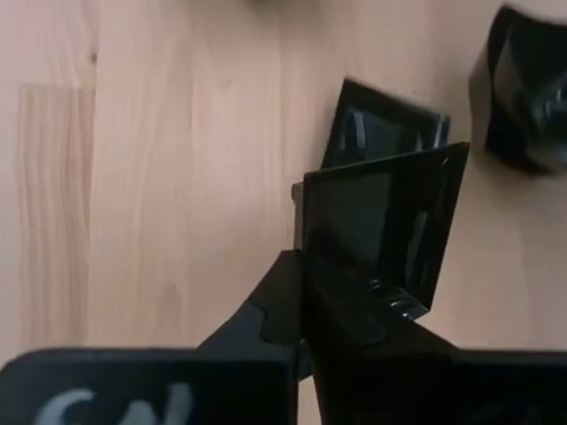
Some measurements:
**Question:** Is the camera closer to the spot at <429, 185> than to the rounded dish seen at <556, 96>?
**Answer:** Yes

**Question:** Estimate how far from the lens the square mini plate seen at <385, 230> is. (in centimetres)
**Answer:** 11.5

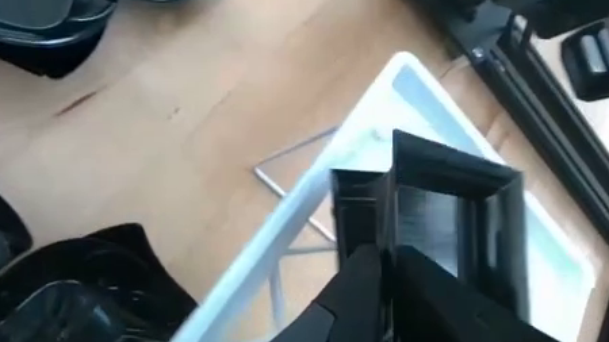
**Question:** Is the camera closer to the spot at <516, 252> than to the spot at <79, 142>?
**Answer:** Yes

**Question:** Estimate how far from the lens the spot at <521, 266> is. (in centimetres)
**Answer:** 12.1

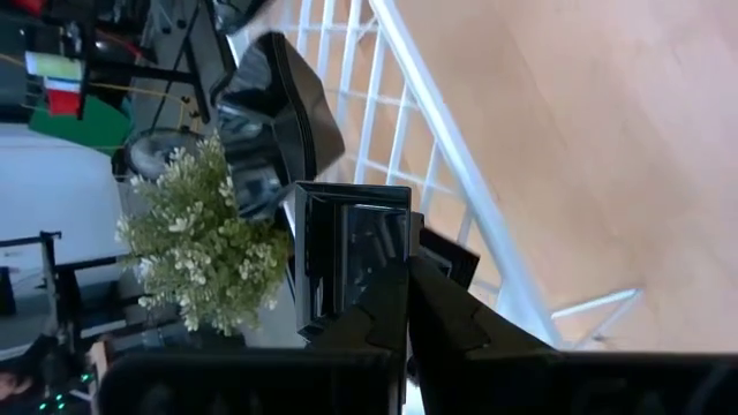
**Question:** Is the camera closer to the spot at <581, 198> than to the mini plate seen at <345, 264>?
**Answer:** No

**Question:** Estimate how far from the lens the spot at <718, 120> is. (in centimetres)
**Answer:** 21.1

